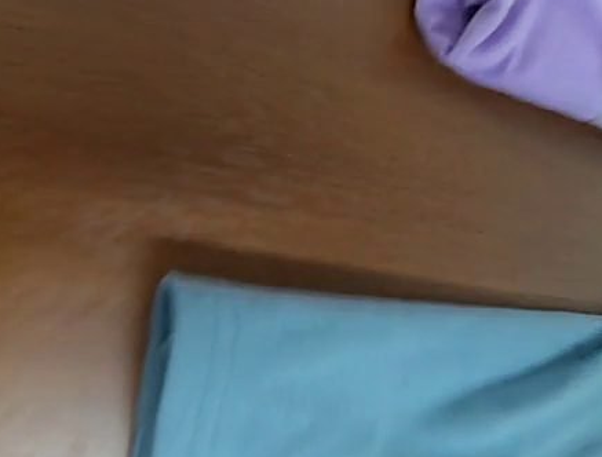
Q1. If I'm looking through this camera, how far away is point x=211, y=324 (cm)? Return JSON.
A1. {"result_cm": 14.7}

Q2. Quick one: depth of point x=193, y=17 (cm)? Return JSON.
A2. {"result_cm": 13.7}

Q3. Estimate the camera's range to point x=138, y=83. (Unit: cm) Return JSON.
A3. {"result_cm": 13.2}

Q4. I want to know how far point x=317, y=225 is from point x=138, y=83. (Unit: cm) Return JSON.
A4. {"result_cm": 6.1}

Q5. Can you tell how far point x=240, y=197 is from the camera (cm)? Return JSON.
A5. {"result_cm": 14.8}

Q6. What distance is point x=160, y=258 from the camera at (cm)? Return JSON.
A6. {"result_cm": 14.0}

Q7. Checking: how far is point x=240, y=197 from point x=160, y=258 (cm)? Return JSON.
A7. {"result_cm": 2.6}

